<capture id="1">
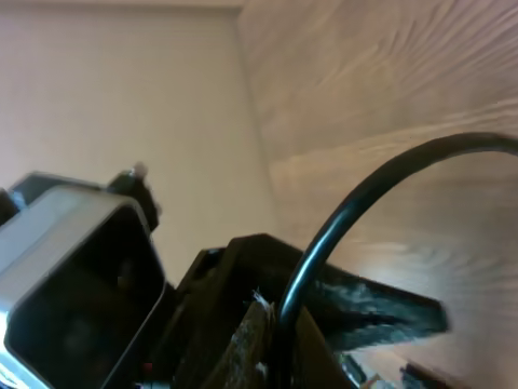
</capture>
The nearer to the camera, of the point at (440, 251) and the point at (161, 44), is the point at (440, 251).
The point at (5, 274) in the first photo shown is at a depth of 3 in.
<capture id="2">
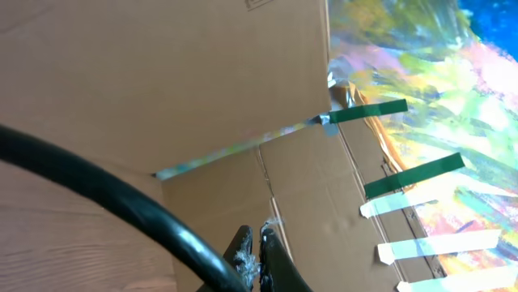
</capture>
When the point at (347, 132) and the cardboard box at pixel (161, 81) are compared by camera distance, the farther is the point at (347, 132).
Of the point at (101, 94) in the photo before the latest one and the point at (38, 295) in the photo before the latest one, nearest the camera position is the point at (38, 295) in the photo before the latest one.
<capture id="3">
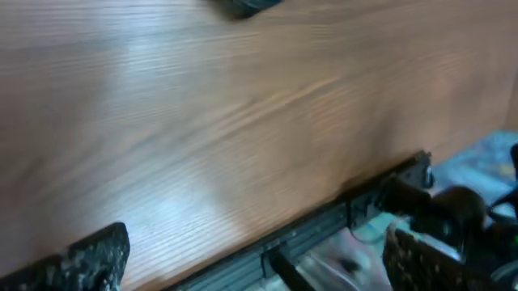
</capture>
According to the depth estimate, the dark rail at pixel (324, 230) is 17 in from the camera.
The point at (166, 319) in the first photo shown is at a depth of 5 in.
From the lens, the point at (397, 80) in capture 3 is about 18 in away.
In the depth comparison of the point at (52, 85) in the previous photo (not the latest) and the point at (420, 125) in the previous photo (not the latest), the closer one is the point at (52, 85) in the previous photo (not the latest).
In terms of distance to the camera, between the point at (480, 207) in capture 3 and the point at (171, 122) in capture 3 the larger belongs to the point at (480, 207) in capture 3.
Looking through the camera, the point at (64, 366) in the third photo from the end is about 4 in away.
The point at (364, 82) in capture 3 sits 16 in from the camera.
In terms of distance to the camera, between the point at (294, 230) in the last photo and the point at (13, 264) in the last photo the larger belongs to the point at (294, 230) in the last photo.
